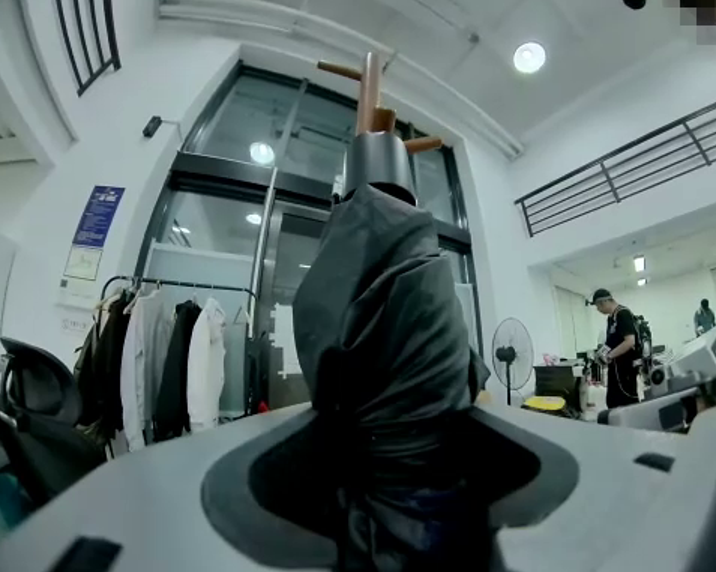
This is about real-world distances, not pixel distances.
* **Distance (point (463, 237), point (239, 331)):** 273 centimeters.
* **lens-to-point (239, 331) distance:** 156 centimeters.
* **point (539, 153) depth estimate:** 292 centimeters.
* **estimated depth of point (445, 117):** 292 centimeters.
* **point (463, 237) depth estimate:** 277 centimeters.
